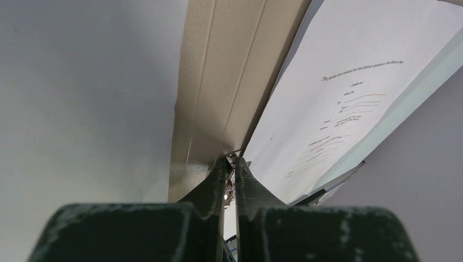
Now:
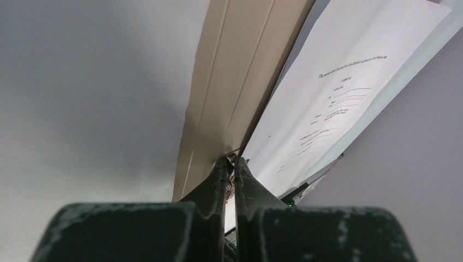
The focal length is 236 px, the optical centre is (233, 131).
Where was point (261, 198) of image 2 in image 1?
on the gripper
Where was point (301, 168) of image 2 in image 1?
[314, 174]
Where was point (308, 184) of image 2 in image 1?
[326, 190]
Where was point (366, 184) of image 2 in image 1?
[386, 196]
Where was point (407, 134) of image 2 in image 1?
[432, 145]
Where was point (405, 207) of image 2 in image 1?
[429, 223]
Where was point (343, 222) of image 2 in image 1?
on the gripper
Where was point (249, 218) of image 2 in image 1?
on the gripper
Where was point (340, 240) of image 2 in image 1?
on the gripper
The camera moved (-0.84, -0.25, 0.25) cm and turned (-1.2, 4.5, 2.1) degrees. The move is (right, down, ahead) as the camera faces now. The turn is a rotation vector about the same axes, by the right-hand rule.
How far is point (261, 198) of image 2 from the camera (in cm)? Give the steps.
In image 1: it moves with the camera, so can't triangulate
Depth ≈ 8.1 cm
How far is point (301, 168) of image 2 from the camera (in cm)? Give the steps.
In image 1: (314, 174)
Lens distortion: small
With the camera's turn undone = (314, 174) rotated by (1.2, -4.5, -2.1) degrees = (295, 165)
Shift in x = 295 - 301 = -6 px, too small to triangulate
Depth ≈ 35.7 cm
